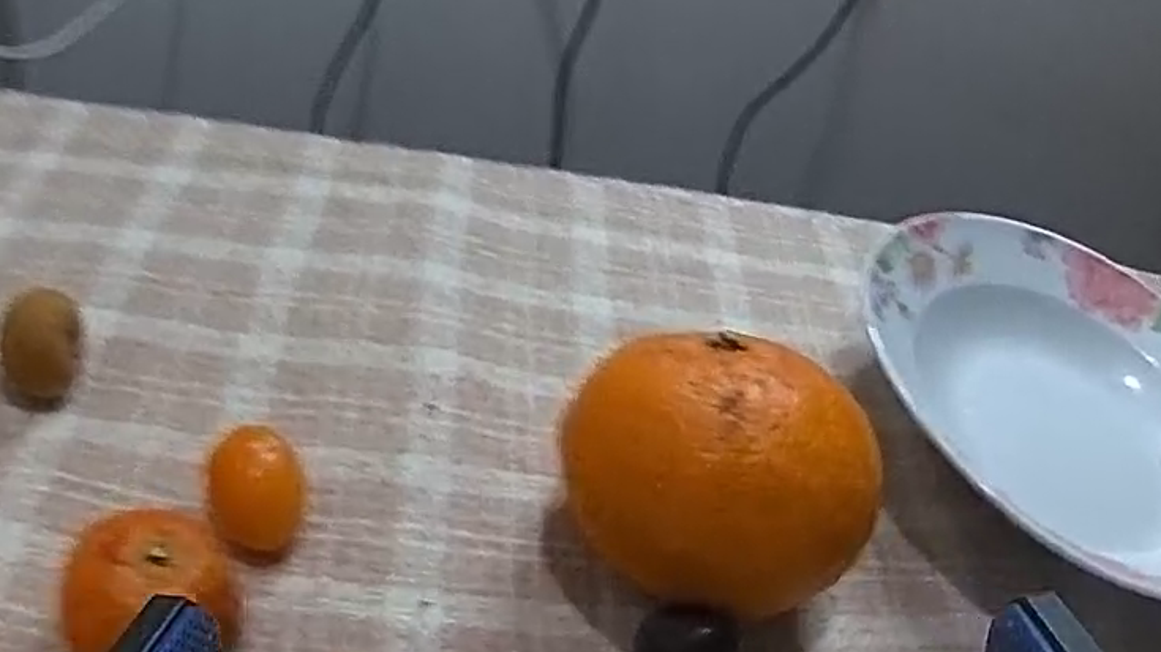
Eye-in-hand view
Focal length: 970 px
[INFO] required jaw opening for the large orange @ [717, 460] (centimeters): 7
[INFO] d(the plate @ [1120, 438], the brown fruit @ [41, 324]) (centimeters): 34
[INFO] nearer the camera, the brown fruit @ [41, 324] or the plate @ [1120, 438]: brown fruit
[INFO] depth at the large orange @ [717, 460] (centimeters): 19
